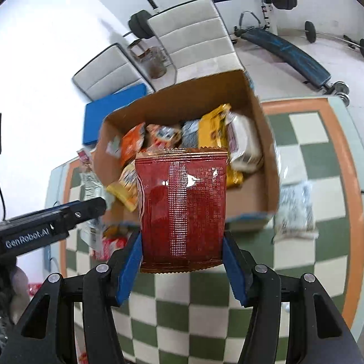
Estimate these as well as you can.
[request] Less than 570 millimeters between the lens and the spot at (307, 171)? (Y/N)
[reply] Y.
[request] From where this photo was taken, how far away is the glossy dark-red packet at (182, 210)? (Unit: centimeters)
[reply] 10 centimeters.
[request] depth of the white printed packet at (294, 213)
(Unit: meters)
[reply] 0.23 meters.
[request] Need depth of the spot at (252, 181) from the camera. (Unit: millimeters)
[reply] 281 millimeters.
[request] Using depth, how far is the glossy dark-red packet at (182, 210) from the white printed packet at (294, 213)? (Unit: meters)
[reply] 0.22 meters.
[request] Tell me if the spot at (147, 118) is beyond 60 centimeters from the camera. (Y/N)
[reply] N.
